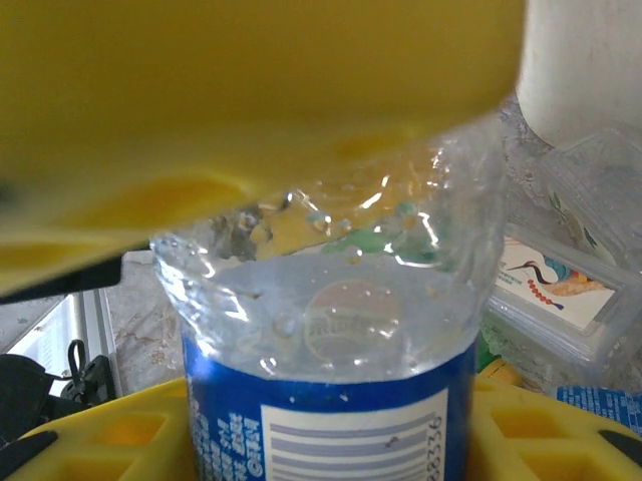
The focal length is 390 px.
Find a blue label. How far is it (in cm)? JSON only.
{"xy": [273, 430], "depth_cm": 5.3}
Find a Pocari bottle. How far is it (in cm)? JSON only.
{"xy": [328, 298], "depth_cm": 5.8}
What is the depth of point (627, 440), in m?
0.06
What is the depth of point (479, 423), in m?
0.07
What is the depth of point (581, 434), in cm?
6.1
